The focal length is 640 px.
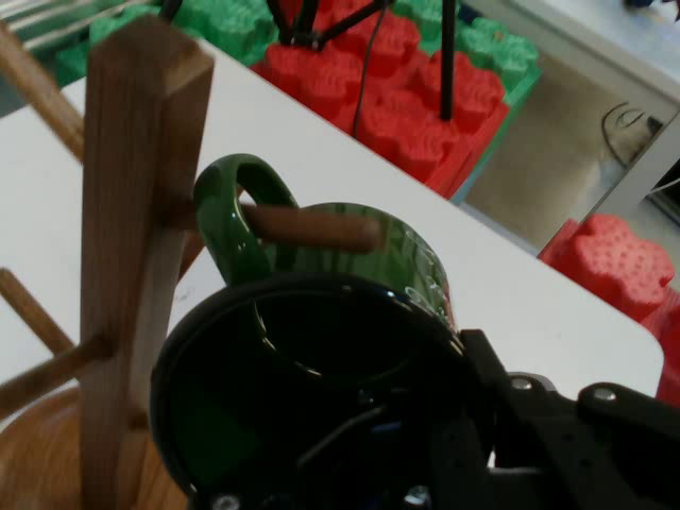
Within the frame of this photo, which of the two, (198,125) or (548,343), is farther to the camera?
(548,343)

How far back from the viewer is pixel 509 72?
3.279 feet

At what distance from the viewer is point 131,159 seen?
15.7 cm

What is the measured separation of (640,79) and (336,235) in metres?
1.047

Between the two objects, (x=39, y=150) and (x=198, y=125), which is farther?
(x=39, y=150)

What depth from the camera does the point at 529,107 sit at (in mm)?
1987

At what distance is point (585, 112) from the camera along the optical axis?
2079 mm

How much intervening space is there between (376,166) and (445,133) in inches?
7.94

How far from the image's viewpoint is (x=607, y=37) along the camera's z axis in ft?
3.410

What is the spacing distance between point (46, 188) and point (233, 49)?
17.14 inches

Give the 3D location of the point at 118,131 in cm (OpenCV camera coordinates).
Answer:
(-5.2, -2.9, 15.2)

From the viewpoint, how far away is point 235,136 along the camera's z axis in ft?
2.062

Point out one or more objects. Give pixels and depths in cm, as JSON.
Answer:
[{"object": "upright post", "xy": [133, 243], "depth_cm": 17.9}]

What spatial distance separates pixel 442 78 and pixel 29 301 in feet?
2.133

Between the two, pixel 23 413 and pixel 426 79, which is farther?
pixel 426 79

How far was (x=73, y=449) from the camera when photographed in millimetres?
381

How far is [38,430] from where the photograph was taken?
0.380m

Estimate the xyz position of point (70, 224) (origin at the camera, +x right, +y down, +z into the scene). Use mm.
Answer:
(-210, -23, 504)
